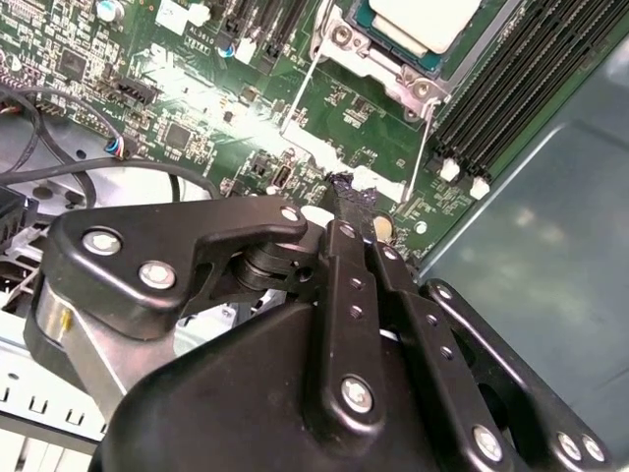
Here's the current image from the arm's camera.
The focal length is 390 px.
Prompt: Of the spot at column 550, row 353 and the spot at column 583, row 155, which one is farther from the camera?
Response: The spot at column 583, row 155, it's more distant.

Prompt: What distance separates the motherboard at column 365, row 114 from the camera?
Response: Looks like 0.201 m.

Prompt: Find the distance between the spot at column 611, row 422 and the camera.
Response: Close to 0.116 m.

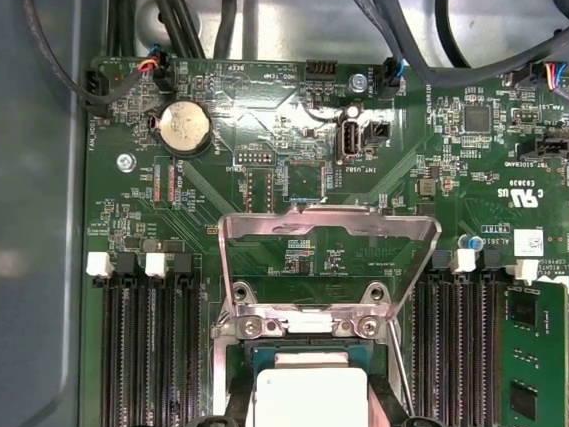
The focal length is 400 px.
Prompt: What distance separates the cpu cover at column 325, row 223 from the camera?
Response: Looks like 0.163 m.

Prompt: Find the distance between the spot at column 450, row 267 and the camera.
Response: Close to 0.152 m.

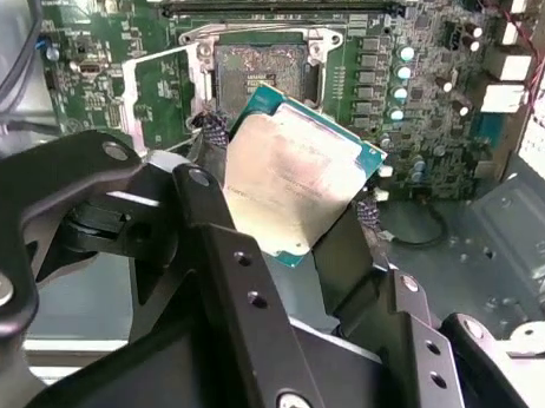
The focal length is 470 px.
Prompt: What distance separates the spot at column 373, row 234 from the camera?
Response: Looks like 0.140 m.

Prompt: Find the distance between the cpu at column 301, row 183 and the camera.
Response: Close to 0.145 m.

